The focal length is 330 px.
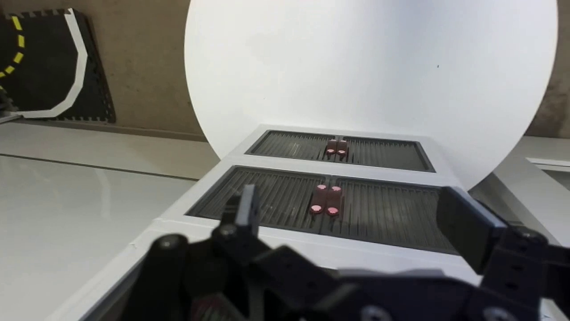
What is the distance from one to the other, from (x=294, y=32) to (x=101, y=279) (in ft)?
2.344

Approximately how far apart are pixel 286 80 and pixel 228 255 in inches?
32.53

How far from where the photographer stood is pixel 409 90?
2.723 ft

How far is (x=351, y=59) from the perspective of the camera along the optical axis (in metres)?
0.836

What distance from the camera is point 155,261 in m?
0.097

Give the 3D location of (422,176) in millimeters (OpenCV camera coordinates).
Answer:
(249, 27, 595)

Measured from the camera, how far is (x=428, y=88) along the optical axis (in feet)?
2.685

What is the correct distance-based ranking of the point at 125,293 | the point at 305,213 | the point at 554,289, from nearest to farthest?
the point at 554,289, the point at 125,293, the point at 305,213

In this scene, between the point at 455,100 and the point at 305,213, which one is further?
the point at 455,100

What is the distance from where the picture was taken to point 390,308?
3.15 inches

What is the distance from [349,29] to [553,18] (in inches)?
17.25

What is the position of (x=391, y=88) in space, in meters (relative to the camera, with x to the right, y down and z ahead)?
(0.270, -0.188, 0.837)

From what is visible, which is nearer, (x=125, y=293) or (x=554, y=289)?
(x=554, y=289)

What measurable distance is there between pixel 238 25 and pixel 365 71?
0.359 metres

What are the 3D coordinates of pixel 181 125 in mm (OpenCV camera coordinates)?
(-554, -194, 1739)

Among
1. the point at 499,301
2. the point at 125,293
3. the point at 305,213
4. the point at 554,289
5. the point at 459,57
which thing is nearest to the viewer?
the point at 499,301

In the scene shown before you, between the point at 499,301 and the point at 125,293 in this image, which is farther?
the point at 125,293

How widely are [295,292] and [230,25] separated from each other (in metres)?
0.905

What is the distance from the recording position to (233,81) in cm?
92.8

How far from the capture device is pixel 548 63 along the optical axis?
0.749 metres

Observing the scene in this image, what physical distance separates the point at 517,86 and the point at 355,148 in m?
0.411

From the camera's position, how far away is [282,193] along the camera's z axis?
54.6 centimetres

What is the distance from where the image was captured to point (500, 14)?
0.734m
